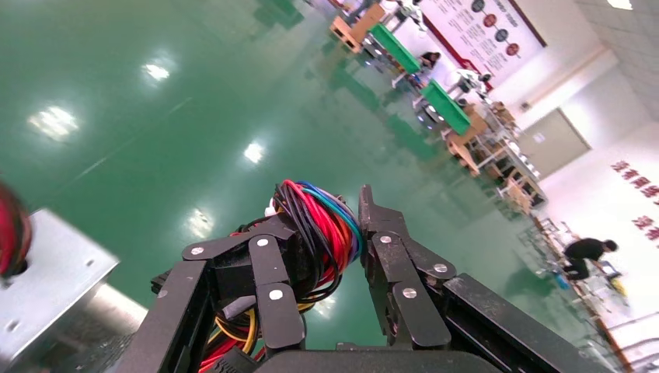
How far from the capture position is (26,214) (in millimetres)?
212

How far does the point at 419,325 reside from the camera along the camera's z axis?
8.1cm

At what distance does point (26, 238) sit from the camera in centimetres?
20.6

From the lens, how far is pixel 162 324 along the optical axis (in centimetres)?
7.9

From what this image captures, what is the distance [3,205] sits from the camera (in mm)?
202

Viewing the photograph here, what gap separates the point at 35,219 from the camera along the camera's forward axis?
0.226m

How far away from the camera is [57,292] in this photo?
0.687 feet

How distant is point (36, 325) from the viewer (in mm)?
194

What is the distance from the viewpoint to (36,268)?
20.9cm
